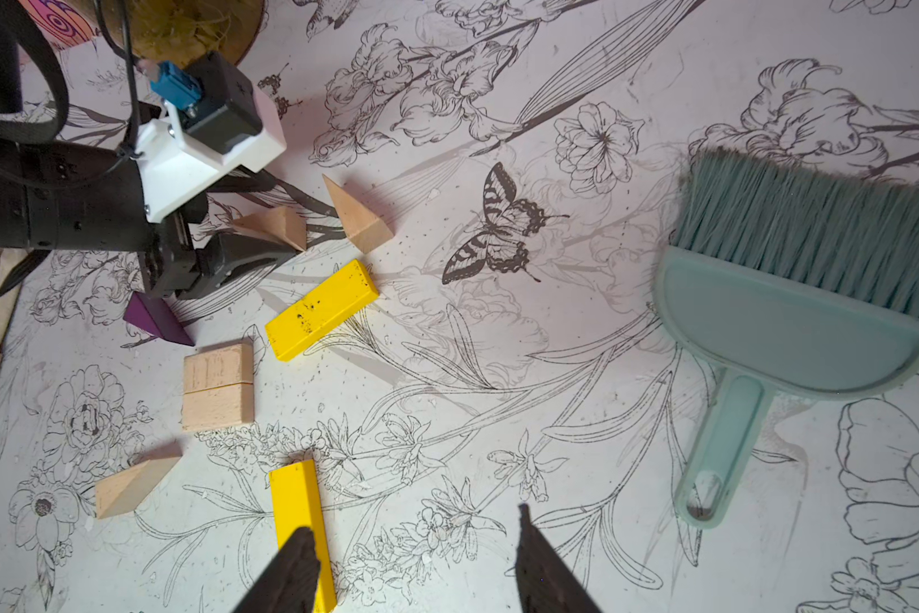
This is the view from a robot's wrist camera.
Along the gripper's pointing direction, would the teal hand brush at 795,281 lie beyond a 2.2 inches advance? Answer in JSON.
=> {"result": true}
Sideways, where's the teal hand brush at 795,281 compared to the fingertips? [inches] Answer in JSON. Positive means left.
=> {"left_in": -7.9}
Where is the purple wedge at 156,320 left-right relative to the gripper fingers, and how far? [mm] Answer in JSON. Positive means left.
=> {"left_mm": 222}
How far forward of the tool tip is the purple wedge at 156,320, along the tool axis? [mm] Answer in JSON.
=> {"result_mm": 230}
